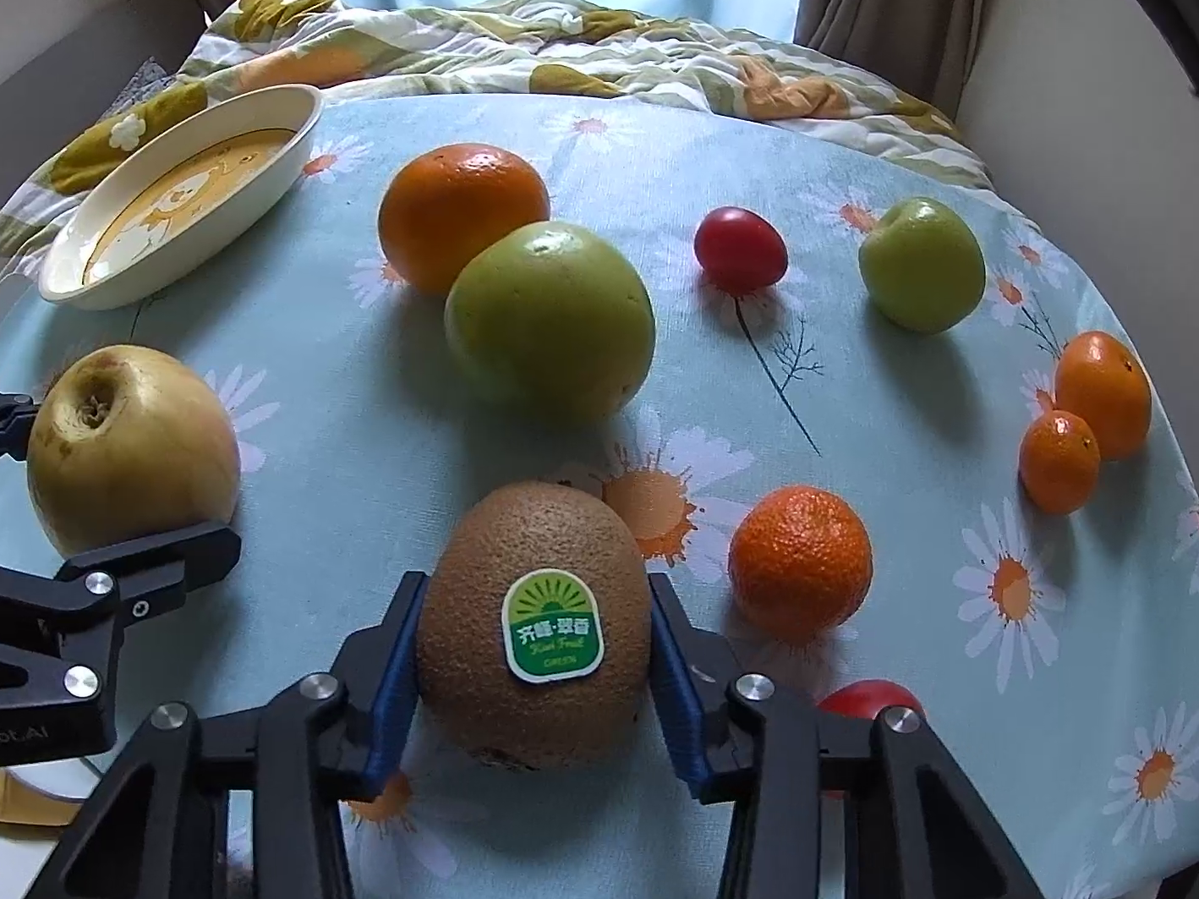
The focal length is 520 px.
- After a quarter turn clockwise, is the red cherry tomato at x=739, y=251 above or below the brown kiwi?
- Below.
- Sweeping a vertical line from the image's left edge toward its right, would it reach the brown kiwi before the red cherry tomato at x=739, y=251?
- Yes.
